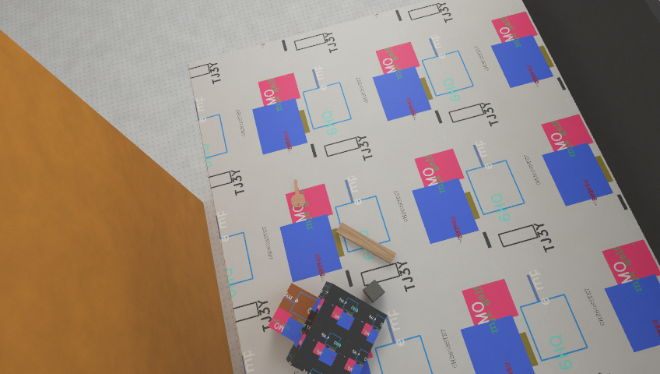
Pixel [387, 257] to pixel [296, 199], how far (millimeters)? 200 millimeters
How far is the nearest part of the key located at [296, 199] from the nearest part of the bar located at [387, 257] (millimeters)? 78 millimeters
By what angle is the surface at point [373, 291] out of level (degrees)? 0 deg
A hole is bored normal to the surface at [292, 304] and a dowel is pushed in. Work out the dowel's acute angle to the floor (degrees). 90 deg
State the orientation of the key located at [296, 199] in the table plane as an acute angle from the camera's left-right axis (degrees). 82 deg
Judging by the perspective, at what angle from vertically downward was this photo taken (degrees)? 19 deg
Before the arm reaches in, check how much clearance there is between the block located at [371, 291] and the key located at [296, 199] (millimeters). 188 millimeters
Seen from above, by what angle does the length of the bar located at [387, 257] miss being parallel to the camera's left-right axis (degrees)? 31 deg
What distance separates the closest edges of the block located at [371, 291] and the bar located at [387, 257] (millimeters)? 40 millimeters
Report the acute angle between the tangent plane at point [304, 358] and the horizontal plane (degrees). 27 deg
